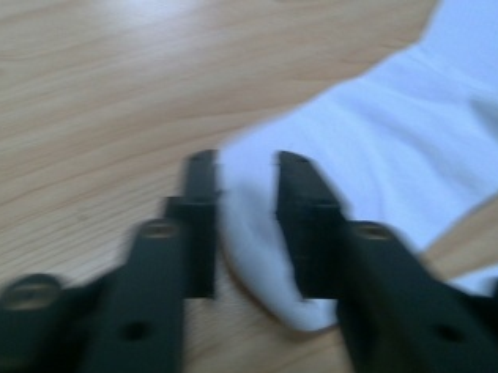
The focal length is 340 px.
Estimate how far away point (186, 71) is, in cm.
17.2
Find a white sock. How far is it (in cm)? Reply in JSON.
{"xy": [426, 132], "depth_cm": 15.6}
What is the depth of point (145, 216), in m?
0.139
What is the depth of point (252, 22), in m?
0.189
